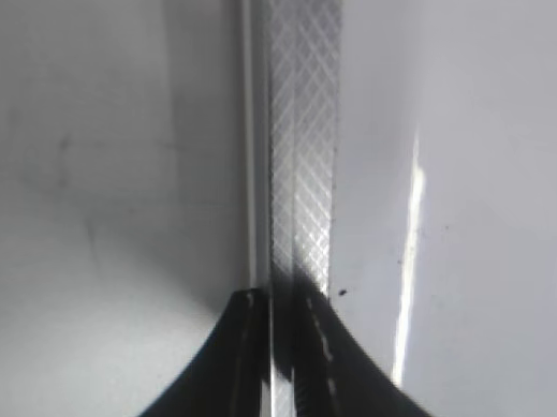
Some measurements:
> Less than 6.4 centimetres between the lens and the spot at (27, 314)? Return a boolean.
False
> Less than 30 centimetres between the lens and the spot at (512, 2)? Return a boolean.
True
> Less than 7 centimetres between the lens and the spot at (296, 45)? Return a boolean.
False
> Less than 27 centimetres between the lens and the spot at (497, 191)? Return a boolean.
True
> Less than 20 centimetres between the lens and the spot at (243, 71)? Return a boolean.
True
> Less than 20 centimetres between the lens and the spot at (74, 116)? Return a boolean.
True
